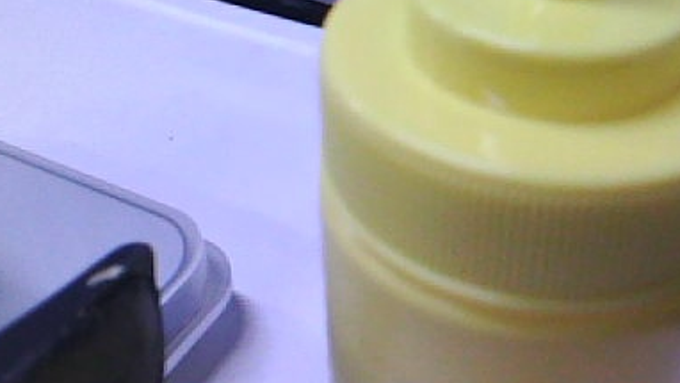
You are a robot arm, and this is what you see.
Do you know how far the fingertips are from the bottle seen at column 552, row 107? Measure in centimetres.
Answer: Around 3.5 centimetres to the bottle seen at column 552, row 107.
